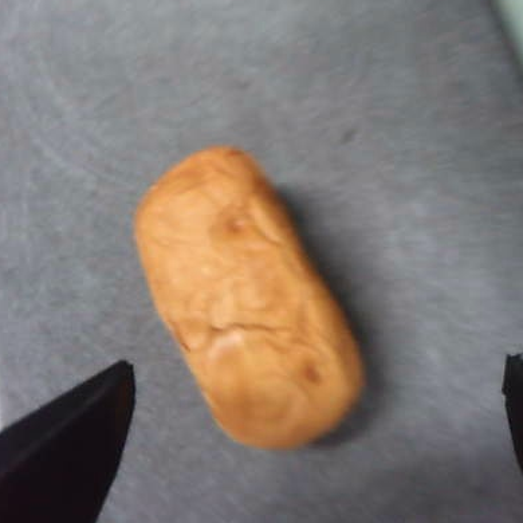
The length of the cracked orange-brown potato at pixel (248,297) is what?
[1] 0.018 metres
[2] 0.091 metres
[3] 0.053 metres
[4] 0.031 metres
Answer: 2
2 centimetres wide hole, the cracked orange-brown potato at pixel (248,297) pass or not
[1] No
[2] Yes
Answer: 1
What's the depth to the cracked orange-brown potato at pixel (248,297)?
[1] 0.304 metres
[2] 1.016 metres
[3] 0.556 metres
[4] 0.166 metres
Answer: 4
